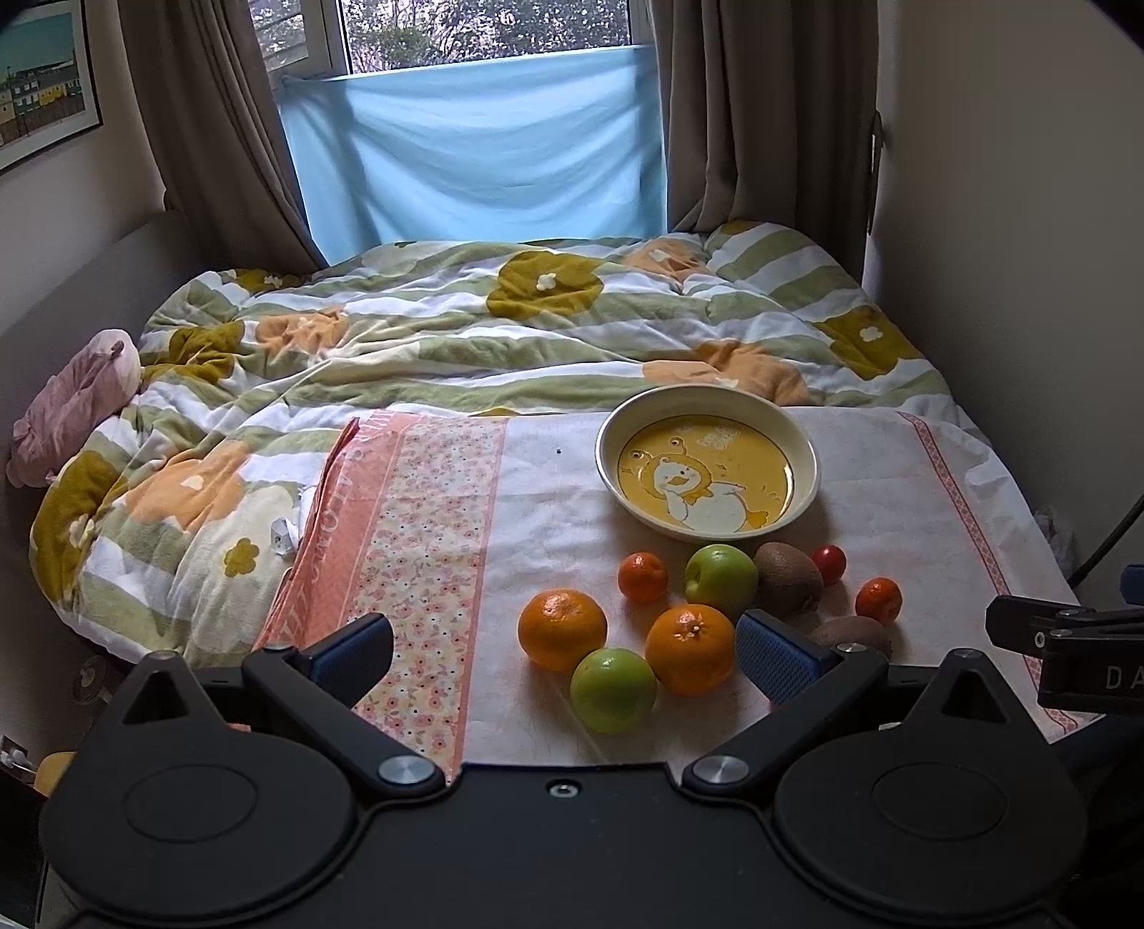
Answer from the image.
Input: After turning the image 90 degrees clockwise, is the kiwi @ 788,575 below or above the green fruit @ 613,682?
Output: below
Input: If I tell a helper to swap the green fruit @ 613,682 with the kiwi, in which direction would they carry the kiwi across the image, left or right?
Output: left
